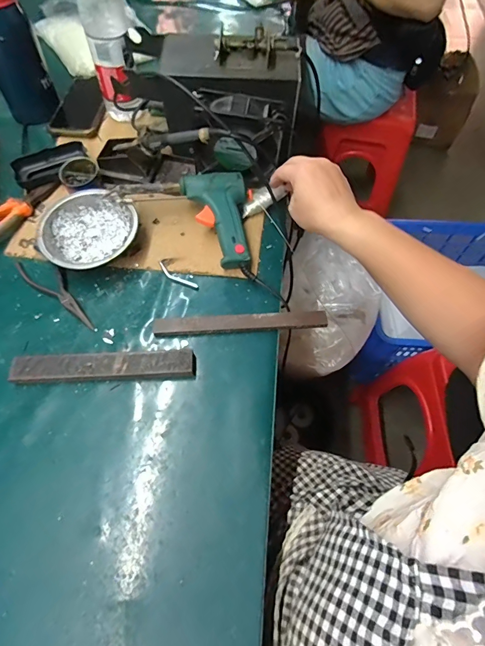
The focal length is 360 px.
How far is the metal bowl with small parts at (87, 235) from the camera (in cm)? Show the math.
Endpoints: (36, 230), (137, 230)
Real span ~ 13.9 cm
Span in pixels = 137 - 36 = 101 px
Distance = focal length * real span / span in pixels = 360 * 13.9 / 101 = 49.5 cm
